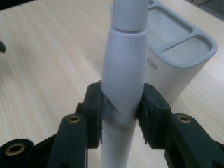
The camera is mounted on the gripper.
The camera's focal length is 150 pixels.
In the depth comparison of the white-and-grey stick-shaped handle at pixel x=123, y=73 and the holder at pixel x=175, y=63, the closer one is the white-and-grey stick-shaped handle.
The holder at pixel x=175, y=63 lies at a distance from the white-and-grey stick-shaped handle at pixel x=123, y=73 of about 10.7 cm.
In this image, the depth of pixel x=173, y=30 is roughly 23.1 cm.
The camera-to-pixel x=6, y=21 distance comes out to 38.1 cm.
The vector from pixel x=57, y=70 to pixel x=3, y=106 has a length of 11.1 cm.
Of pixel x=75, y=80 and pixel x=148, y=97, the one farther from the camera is pixel x=75, y=80.
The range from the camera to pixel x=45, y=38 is 34.8 cm.
